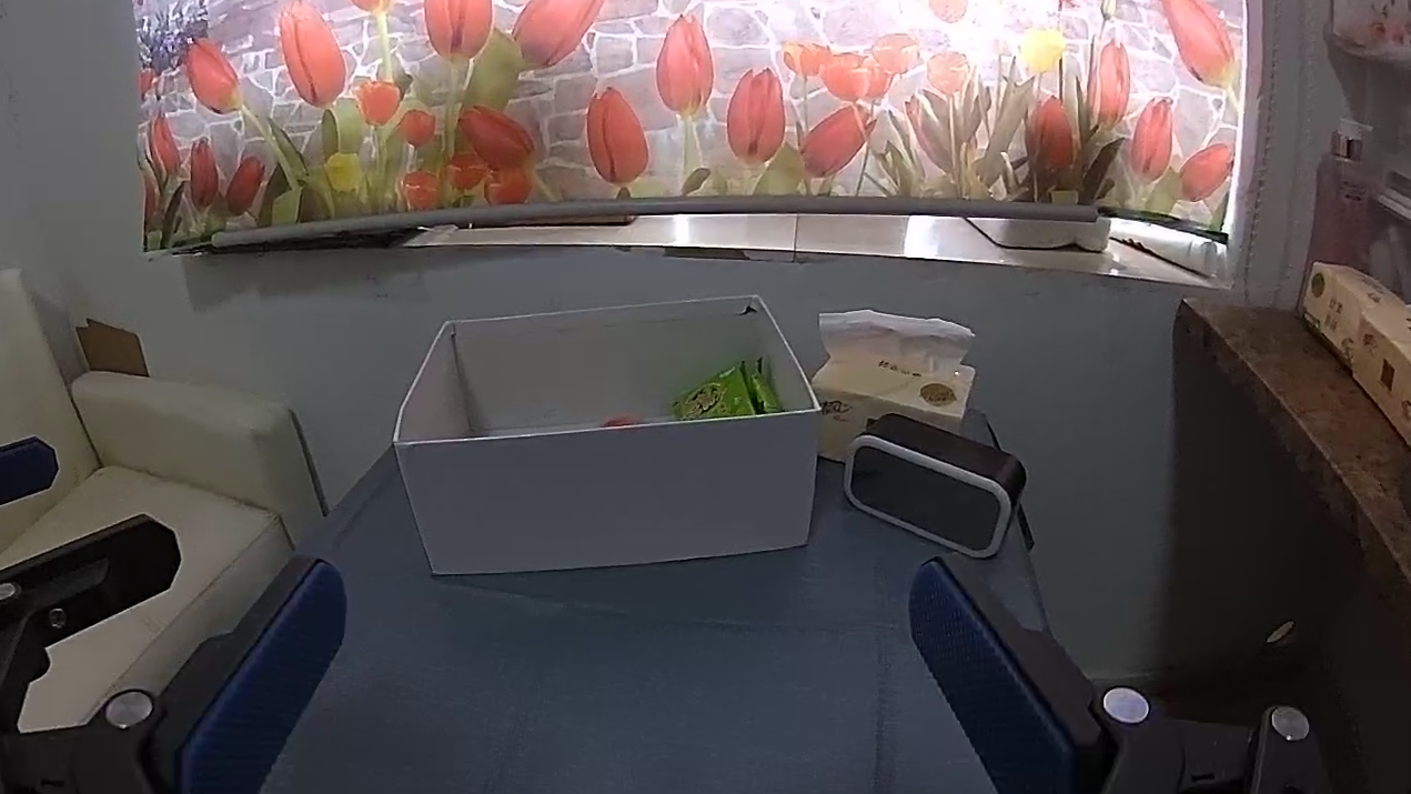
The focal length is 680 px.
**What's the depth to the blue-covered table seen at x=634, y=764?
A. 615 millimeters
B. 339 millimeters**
B.

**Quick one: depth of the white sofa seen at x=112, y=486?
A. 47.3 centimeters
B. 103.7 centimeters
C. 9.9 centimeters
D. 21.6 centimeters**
B.

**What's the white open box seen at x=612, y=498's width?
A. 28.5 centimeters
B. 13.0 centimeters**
A.

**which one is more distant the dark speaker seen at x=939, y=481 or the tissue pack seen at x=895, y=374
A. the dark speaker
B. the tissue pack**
B.

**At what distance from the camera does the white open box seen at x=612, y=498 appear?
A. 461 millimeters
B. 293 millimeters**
A.

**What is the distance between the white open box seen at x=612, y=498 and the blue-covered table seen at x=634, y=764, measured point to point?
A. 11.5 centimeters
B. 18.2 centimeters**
B.

